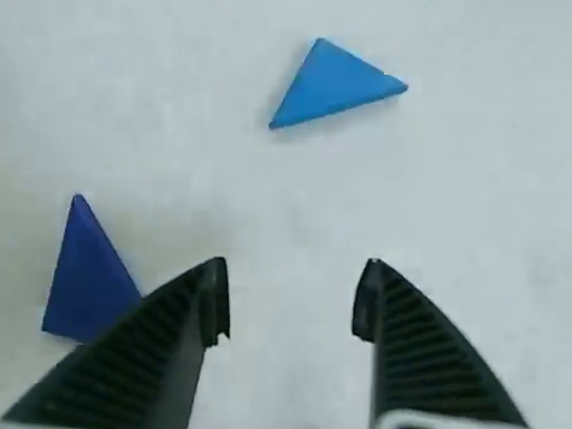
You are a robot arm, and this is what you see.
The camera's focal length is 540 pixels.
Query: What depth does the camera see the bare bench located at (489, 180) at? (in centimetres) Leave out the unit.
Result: 18.2
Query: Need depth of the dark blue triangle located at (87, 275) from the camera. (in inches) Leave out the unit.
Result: 7.2
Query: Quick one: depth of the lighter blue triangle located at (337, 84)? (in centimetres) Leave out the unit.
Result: 17.8
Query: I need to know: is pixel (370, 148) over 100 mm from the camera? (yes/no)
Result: Yes
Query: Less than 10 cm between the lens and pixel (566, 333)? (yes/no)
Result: No
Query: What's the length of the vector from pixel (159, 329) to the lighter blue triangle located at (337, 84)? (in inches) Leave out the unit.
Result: 4.2
